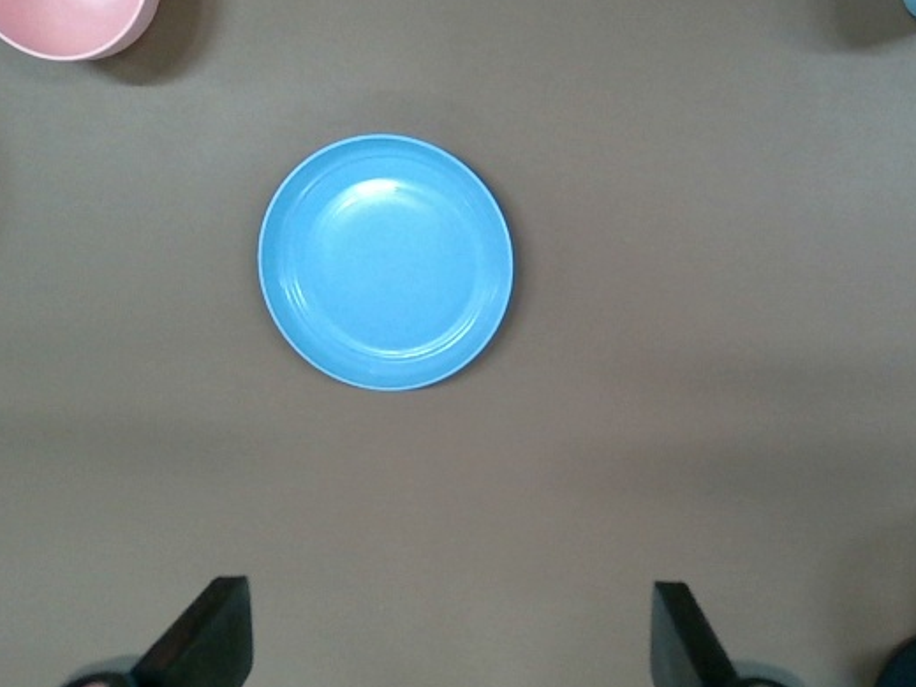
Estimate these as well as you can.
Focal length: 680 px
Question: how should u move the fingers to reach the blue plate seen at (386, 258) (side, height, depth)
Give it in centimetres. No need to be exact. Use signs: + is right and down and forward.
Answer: -8, -9, 39

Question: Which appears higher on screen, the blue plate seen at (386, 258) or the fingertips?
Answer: the blue plate seen at (386, 258)

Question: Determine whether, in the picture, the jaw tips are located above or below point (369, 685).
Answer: above

